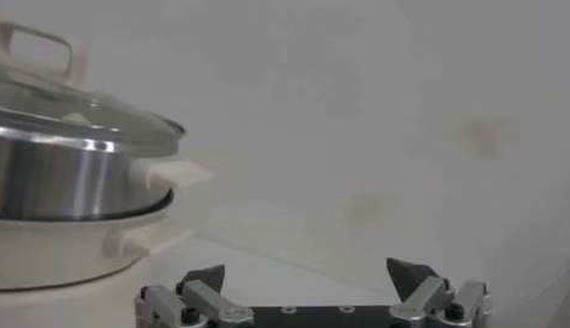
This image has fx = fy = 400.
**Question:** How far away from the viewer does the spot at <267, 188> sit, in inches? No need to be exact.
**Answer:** About 29 in

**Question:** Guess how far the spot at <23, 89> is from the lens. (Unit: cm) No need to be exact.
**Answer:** About 34 cm

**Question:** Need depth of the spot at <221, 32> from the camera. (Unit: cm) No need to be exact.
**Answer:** About 71 cm

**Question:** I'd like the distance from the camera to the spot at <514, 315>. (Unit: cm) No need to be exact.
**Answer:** About 69 cm

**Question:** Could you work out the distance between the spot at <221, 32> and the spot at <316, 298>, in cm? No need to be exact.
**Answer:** About 48 cm

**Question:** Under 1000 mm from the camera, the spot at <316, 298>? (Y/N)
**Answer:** Y

